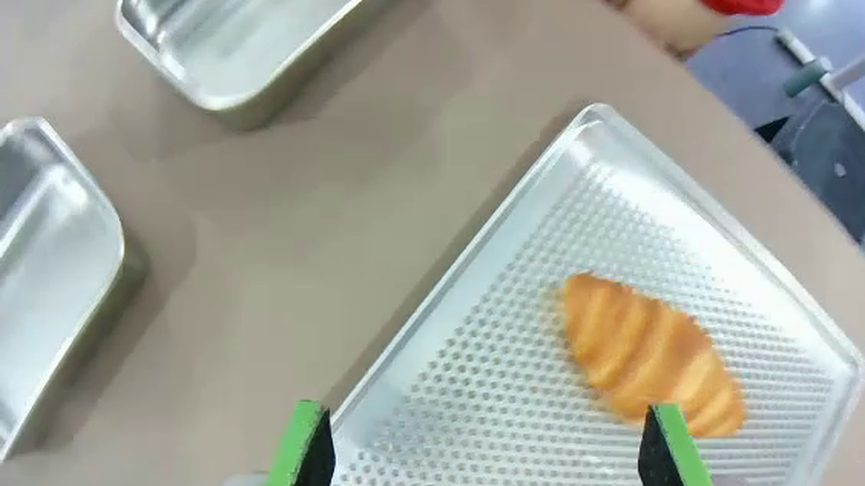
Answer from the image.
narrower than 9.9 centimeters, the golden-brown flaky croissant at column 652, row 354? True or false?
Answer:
true
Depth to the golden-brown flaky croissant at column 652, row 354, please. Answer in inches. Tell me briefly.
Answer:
The depth of the golden-brown flaky croissant at column 652, row 354 is 11.4 inches.
